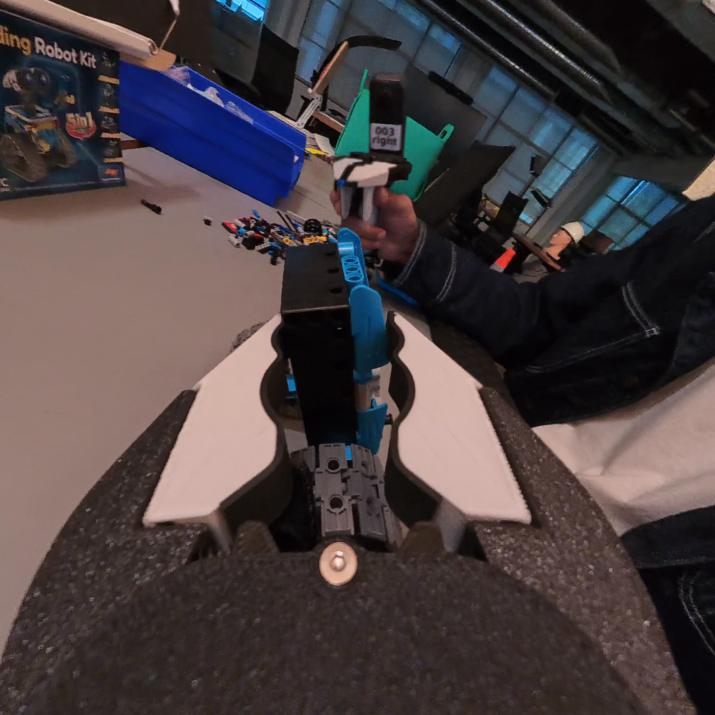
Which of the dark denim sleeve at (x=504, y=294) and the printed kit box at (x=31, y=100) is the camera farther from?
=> the dark denim sleeve
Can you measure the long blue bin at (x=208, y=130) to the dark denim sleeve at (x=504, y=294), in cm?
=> 50.7 cm
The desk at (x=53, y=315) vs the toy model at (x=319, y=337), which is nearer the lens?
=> the toy model
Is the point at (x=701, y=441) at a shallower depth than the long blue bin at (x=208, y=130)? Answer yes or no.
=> yes
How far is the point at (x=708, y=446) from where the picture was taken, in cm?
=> 32.3 cm
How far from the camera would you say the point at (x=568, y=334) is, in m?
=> 0.471 m
